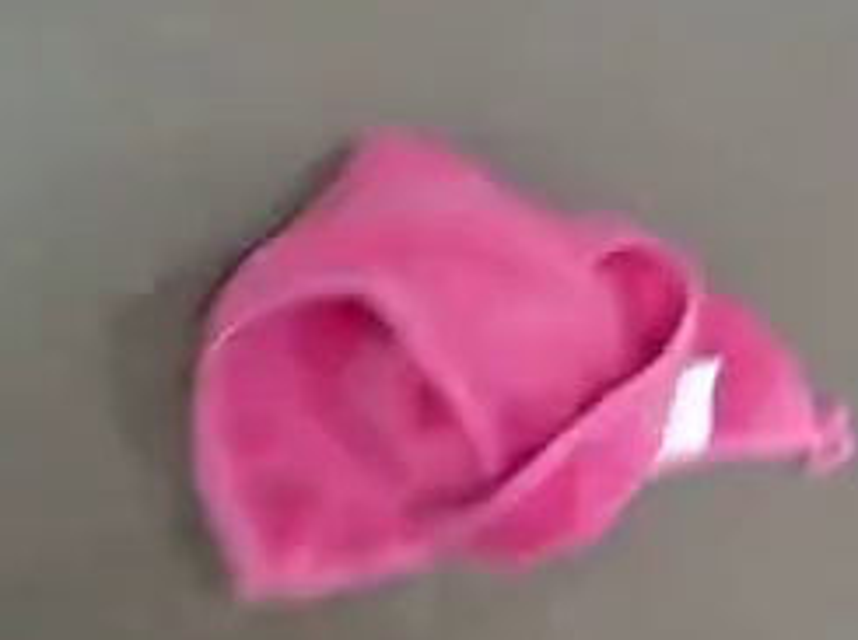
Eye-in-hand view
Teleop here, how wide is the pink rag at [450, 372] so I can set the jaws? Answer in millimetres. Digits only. 136
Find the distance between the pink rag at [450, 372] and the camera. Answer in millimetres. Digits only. 330
